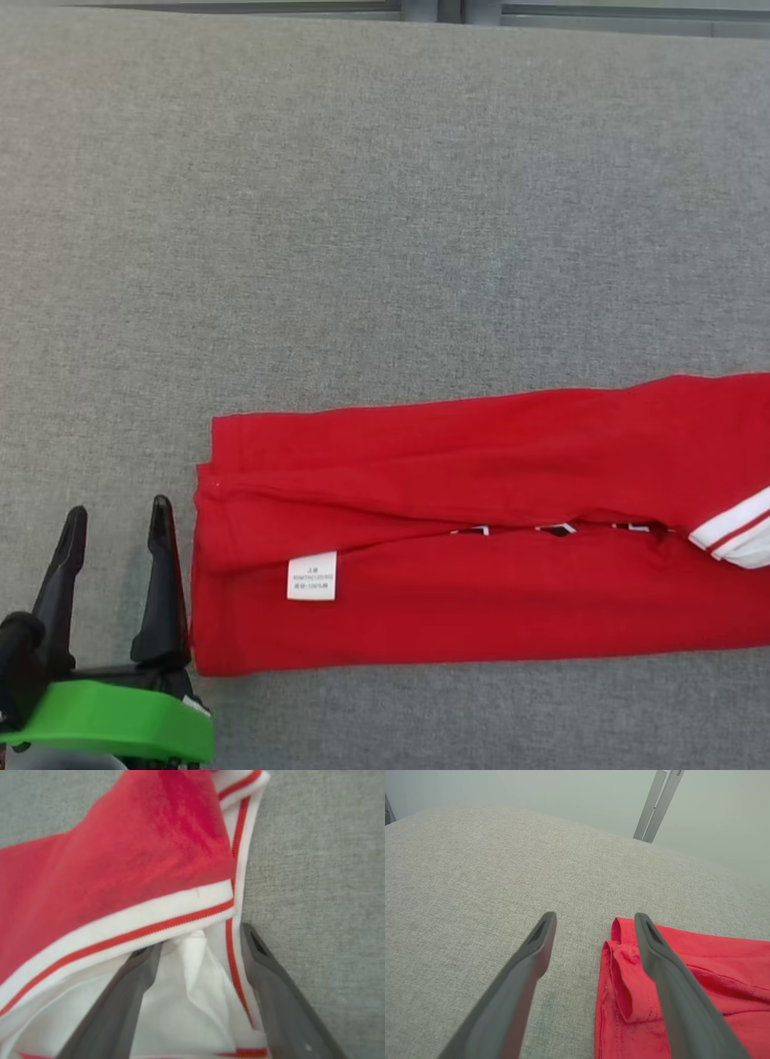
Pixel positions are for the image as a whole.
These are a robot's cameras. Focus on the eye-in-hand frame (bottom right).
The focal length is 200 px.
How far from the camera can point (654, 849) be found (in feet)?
1.21

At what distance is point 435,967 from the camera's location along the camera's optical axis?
0.15 metres

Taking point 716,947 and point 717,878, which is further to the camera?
point 717,878

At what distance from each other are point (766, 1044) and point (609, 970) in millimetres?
125

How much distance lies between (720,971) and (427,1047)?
0.22 m

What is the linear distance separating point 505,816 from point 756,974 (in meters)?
0.41

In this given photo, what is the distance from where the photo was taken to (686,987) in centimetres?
6.4

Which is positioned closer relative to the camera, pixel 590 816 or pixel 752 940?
pixel 752 940

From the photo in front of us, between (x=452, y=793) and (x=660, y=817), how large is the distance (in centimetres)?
75.0

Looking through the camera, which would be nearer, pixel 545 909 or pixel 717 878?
pixel 545 909

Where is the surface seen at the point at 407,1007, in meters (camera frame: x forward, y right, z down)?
(0.135, -0.115, 0.063)

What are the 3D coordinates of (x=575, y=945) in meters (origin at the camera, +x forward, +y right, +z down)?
(0.180, -0.002, 0.028)

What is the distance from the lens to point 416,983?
0.14m

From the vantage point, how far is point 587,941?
18.5 centimetres

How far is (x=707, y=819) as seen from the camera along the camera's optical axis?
1.986ft

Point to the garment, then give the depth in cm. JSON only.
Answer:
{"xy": [734, 994], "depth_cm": 15.5}

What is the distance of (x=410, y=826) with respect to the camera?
0.29 m

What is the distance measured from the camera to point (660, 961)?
0.07 m
